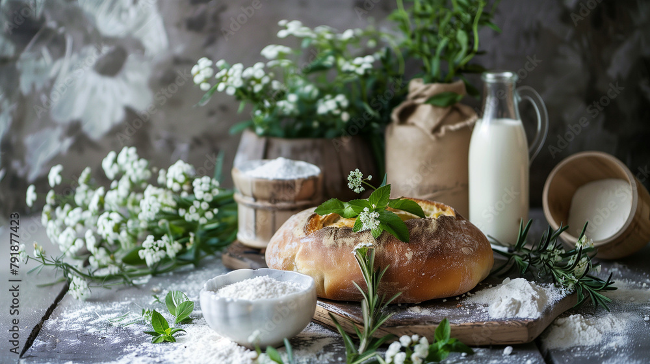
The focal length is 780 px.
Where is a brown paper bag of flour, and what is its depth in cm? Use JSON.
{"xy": [430, 146], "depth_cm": 101.6}
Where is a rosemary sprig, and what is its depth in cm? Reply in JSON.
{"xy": [558, 264], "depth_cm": 86.4}
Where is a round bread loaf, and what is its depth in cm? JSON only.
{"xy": [410, 263], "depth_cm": 78.6}
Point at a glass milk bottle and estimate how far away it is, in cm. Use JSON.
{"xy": [503, 158], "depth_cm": 96.3}
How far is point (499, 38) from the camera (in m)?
1.138
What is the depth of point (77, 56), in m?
1.164
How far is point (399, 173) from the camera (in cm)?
104.4
